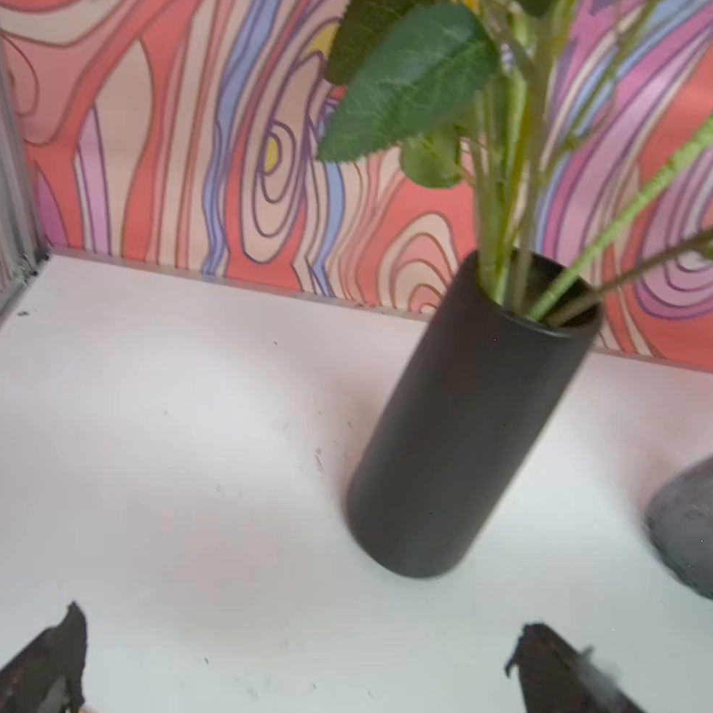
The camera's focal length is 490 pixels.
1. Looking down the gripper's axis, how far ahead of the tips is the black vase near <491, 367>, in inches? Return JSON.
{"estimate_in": 5.9}
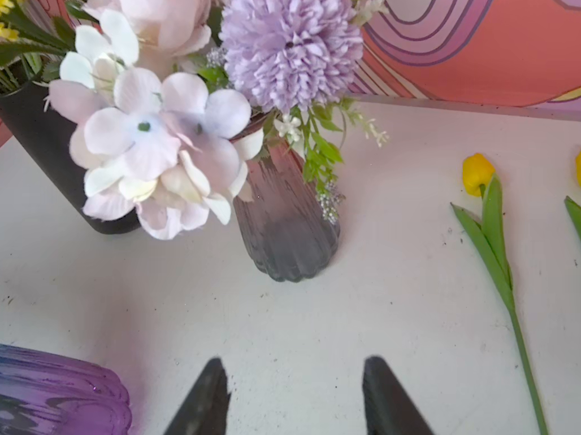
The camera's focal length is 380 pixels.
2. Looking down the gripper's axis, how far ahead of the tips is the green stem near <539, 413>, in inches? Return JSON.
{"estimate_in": 4.7}
